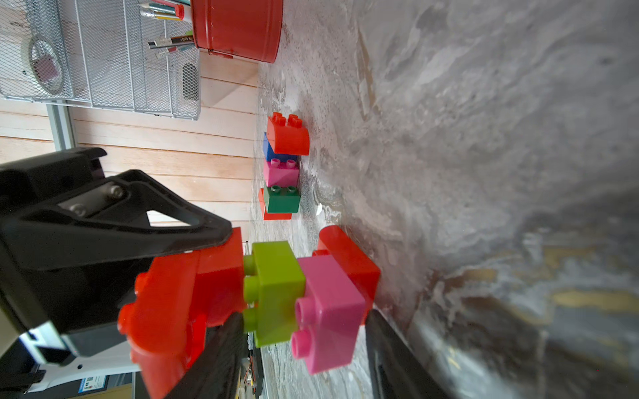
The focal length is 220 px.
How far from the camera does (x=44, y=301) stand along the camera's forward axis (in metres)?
0.095

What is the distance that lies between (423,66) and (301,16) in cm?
19.9

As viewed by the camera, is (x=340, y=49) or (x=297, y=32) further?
(x=297, y=32)

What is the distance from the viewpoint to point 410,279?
0.090 metres

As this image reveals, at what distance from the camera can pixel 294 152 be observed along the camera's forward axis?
0.199 m

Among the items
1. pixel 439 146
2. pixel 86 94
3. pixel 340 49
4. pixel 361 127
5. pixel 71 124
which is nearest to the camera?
pixel 439 146

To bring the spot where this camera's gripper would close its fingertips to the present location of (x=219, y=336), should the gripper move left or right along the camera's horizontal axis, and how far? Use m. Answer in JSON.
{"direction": "left", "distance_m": 0.031}

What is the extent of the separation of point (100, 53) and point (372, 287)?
620 mm

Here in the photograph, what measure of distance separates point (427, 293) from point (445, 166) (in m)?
0.044

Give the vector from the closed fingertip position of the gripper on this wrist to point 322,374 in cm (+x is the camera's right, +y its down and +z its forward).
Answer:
(1.1, 7.6, 7.4)

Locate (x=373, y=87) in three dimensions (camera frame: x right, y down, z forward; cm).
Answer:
(3.4, -5.2, 11.4)

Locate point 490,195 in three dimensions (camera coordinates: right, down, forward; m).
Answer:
(0.052, 0.000, 0.063)

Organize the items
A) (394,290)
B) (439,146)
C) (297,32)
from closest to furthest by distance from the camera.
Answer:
1. (439,146)
2. (394,290)
3. (297,32)

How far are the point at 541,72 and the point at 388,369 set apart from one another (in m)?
0.086

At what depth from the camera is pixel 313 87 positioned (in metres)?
0.194

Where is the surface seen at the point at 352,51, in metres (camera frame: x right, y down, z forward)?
(0.027, -0.081, 0.133)

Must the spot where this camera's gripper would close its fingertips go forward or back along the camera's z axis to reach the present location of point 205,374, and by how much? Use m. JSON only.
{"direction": "back", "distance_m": 0.032}

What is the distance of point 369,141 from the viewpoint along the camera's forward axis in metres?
0.117

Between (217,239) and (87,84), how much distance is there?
57.1 centimetres

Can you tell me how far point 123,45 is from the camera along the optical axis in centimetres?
43.6

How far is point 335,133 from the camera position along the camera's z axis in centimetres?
15.4

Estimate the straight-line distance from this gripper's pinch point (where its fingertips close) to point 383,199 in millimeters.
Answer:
62

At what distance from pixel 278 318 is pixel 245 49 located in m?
0.357

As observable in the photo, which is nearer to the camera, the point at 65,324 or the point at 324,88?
the point at 65,324

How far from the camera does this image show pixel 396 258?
98 millimetres

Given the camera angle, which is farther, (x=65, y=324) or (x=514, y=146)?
(x=65, y=324)

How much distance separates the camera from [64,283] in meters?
0.102
